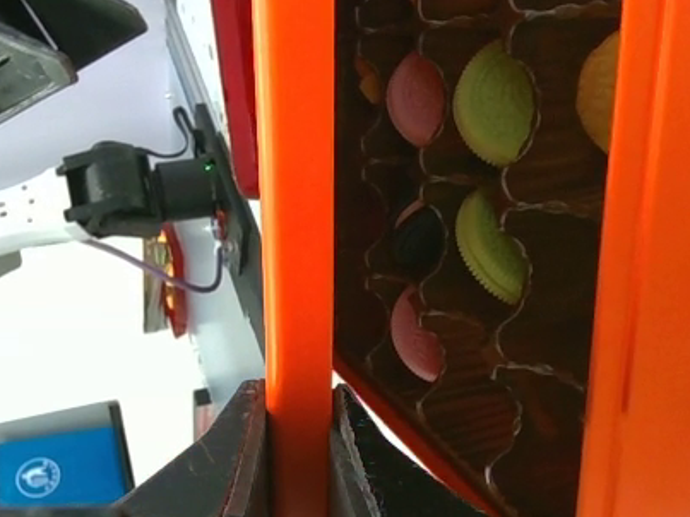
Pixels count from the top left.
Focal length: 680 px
**Which is nearer to us in this shot, the spot at (4, 262) or the spot at (386, 89)?**
The spot at (386, 89)

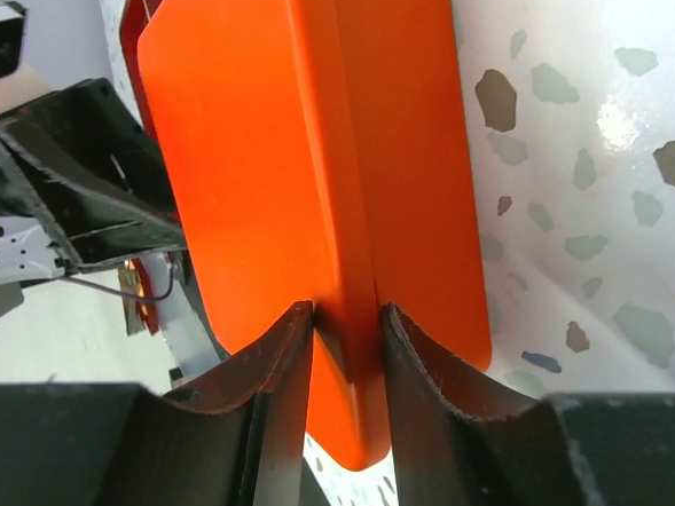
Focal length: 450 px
**Which is nearer to us in this shot, the spot at (70, 298) or the spot at (252, 50)?**
The spot at (252, 50)

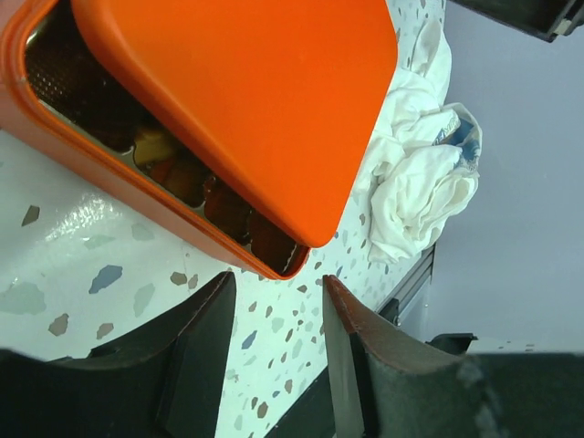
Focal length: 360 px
**Which is nearer to us in this shot, the spot at (433, 21) or the spot at (446, 307)?**
The spot at (433, 21)

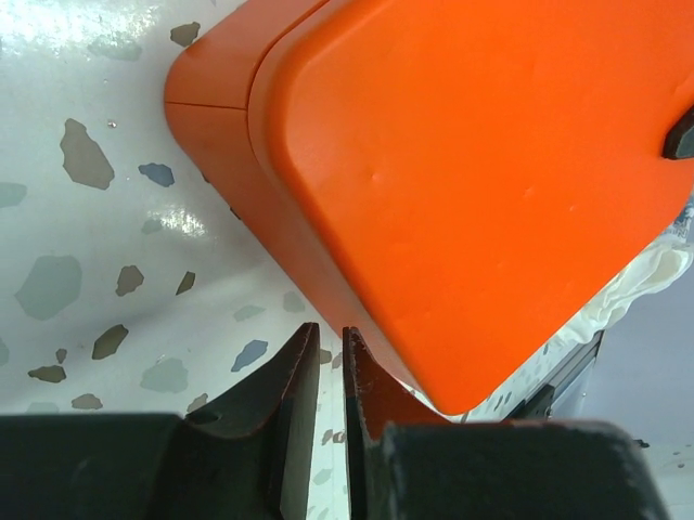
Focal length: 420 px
**Which is nearer to us in this shot, the spot at (315, 333) or the spot at (293, 177)?**
The spot at (293, 177)

